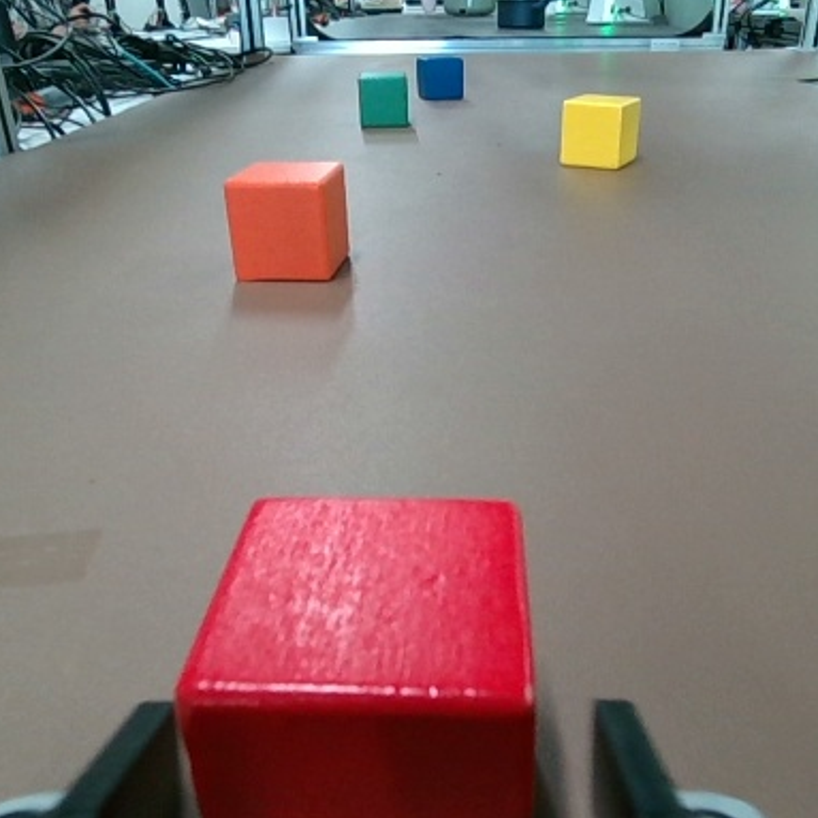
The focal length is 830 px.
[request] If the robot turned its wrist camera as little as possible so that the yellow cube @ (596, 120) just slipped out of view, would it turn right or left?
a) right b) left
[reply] b)
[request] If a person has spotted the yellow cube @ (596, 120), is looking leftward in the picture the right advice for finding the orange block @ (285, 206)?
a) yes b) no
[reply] a)
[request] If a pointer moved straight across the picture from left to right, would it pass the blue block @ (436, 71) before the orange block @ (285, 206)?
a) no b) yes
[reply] a)
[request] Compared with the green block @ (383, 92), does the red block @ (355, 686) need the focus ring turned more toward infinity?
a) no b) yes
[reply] a)
